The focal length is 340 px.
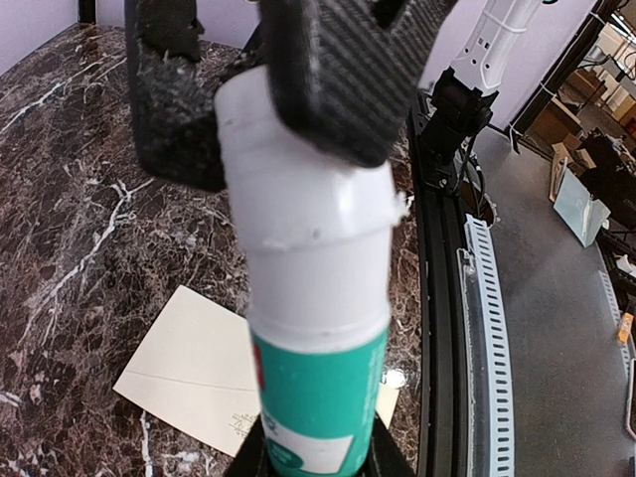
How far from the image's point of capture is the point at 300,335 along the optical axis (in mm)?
44

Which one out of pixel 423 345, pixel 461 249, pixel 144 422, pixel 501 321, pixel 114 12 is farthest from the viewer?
pixel 114 12

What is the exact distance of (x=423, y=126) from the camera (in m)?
0.55

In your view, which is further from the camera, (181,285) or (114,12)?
(114,12)

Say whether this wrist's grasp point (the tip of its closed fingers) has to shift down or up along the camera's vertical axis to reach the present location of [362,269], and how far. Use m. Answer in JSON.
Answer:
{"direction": "up", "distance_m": 0.050}

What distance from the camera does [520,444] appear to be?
10.89 inches

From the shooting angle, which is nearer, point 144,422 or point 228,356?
point 144,422

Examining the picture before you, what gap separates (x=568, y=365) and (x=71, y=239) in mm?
620

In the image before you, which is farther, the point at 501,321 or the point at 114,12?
the point at 114,12

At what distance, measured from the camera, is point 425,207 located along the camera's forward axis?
43.9cm

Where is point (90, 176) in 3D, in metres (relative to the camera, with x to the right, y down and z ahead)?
(-0.241, -0.070, 0.319)

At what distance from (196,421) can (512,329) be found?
0.36 metres

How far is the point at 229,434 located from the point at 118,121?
38.2 cm

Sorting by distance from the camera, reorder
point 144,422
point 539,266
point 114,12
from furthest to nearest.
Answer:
1. point 114,12
2. point 539,266
3. point 144,422

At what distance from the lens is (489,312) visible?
0.37 meters

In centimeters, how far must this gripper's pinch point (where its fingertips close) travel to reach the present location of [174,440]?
18.7

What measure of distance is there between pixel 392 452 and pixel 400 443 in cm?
24.2

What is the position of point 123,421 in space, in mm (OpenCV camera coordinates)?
(-142, 139, 208)

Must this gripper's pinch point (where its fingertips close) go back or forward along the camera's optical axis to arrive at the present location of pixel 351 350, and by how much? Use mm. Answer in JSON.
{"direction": "back", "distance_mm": 47}

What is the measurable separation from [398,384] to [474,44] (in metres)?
0.40

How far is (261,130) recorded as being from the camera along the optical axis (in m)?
0.04

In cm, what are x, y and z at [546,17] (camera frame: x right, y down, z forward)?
(45.6, -42.9, 44.8)

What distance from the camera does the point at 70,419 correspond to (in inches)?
7.61

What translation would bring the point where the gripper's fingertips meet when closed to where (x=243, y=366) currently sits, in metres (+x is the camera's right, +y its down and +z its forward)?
(-0.056, 0.048, 0.169)

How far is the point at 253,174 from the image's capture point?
3.9cm

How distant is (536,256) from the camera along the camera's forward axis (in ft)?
1.50

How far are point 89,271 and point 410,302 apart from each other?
12.55 inches
